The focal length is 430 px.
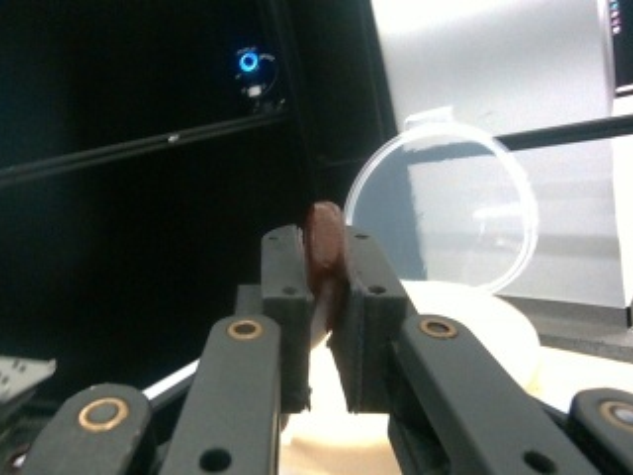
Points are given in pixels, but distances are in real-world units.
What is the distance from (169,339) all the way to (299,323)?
53.54 inches

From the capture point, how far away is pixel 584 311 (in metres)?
1.958

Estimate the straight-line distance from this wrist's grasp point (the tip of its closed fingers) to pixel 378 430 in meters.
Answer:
0.139

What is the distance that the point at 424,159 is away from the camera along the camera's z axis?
0.351 m

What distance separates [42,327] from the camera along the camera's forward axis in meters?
1.068

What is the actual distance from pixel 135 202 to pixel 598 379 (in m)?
1.154

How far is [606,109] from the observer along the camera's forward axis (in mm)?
1534

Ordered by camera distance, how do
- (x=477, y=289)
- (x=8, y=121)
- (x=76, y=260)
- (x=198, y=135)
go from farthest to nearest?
(x=198, y=135) > (x=76, y=260) > (x=8, y=121) > (x=477, y=289)

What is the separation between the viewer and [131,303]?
123.5 centimetres

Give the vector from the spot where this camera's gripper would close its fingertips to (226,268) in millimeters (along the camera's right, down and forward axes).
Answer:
(-311, 100, 1353)

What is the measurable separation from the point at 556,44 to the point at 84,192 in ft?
5.238

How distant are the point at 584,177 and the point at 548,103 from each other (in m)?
0.363

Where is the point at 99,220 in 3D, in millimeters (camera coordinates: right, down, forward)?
(-614, -48, 1163)

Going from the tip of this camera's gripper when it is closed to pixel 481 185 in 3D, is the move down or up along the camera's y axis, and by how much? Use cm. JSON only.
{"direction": "up", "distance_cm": 4.3}

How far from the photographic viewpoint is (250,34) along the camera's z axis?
1.517 metres

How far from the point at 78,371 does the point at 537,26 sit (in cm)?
183.1

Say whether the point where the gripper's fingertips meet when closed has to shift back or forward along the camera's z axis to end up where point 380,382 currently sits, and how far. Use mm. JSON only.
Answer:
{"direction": "back", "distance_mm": 30}

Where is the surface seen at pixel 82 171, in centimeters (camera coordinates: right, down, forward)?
(-64.2, -18.2, 111.9)

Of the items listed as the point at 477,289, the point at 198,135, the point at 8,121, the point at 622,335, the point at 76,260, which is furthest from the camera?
the point at 622,335

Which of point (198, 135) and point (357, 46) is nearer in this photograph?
point (198, 135)

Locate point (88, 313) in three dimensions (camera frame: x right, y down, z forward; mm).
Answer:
(-641, 214, 1148)

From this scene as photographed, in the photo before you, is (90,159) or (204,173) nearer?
(90,159)

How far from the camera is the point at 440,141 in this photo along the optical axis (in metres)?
0.339

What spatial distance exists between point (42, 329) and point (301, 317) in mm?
1243

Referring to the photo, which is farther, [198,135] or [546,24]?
[546,24]

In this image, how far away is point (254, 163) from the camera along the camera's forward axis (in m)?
1.538

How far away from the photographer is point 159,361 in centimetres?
130.2
